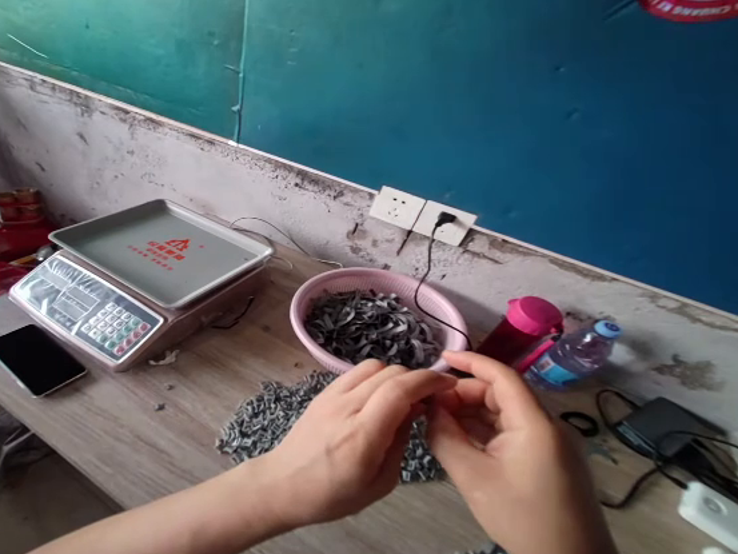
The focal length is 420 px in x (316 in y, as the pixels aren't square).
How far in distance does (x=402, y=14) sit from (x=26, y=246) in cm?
171.0

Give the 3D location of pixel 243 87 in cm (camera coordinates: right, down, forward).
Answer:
(-22.9, -46.0, 69.7)

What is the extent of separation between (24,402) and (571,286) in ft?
2.773

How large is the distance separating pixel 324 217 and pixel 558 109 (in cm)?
47.6

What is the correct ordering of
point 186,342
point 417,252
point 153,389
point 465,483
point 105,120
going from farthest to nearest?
1. point 105,120
2. point 417,252
3. point 186,342
4. point 153,389
5. point 465,483

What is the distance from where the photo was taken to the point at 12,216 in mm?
1472

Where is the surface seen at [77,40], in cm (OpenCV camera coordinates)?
(-63.4, -68.2, 76.7)

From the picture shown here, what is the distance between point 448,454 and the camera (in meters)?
0.236

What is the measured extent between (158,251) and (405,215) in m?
0.450

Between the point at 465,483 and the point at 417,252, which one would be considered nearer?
the point at 465,483

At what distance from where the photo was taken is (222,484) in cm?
25.1

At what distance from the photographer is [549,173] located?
60.9 cm

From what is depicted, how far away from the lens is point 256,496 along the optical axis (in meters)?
0.240

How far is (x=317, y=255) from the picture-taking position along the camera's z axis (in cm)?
94.2

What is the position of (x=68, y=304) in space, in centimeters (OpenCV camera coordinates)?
(-48.9, 5.9, 63.6)

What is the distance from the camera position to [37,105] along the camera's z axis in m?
1.022

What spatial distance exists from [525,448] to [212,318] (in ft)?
1.956

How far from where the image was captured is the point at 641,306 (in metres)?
0.710

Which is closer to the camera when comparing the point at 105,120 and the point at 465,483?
the point at 465,483

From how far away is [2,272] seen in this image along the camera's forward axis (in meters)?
1.187

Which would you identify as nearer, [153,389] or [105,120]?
[153,389]

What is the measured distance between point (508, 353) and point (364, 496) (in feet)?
1.966

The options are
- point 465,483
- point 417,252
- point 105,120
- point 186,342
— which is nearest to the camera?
point 465,483
